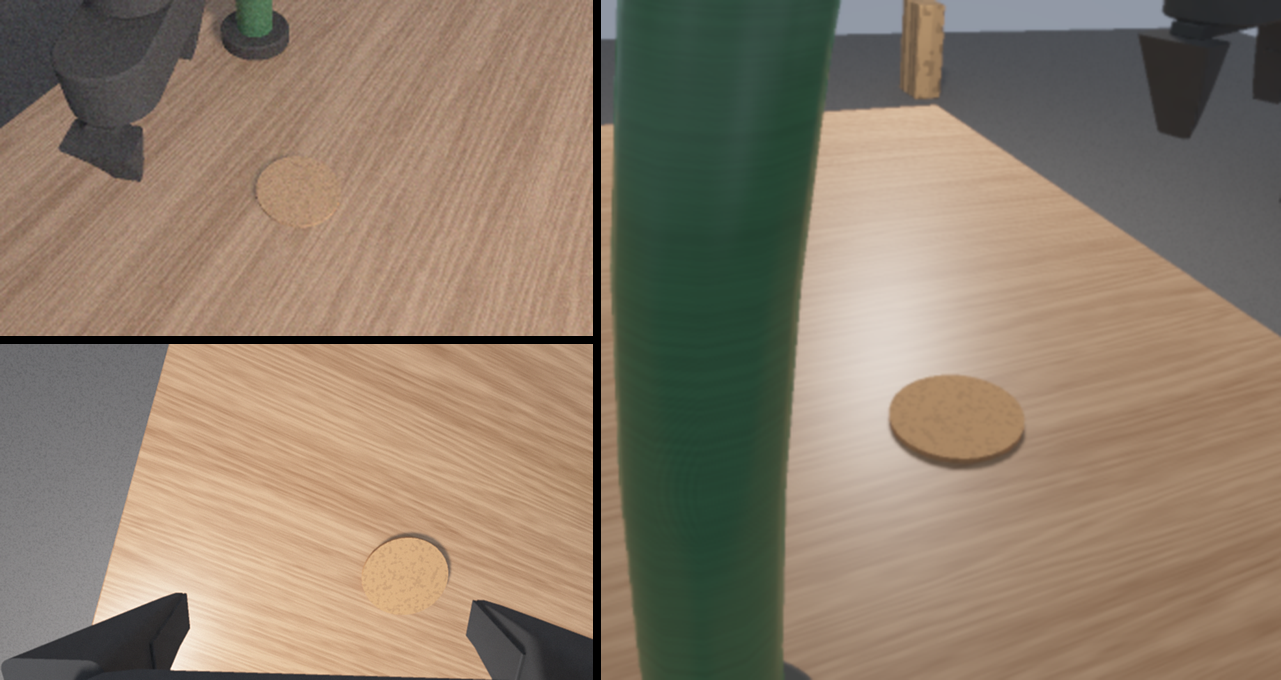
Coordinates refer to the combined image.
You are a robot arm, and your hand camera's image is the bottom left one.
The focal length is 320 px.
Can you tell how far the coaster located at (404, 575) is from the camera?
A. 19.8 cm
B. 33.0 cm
B
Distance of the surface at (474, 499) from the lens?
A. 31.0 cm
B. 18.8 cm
A
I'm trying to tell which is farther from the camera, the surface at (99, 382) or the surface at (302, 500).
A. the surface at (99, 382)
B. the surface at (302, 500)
A
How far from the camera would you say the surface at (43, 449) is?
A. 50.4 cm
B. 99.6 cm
B
